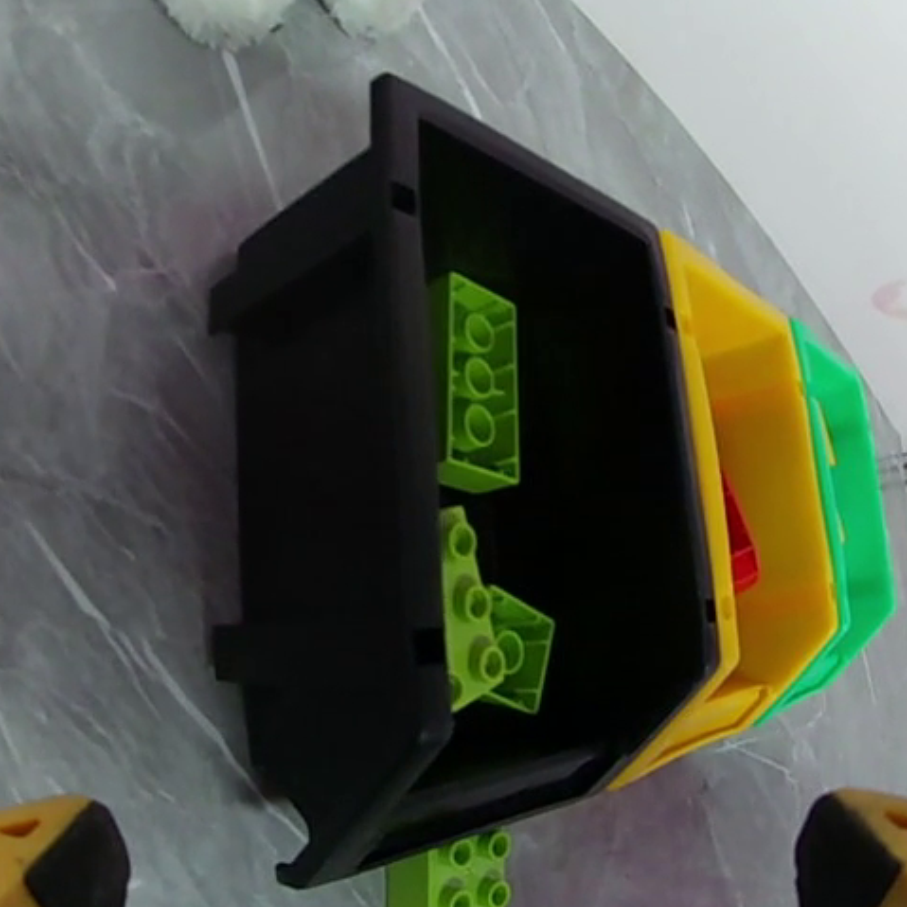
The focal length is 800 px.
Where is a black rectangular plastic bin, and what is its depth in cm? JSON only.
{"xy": [334, 658], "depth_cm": 15.1}
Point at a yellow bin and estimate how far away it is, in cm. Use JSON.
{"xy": [748, 417], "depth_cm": 33.7}
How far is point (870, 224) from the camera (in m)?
0.56
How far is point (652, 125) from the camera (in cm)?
47.2
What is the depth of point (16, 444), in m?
0.16
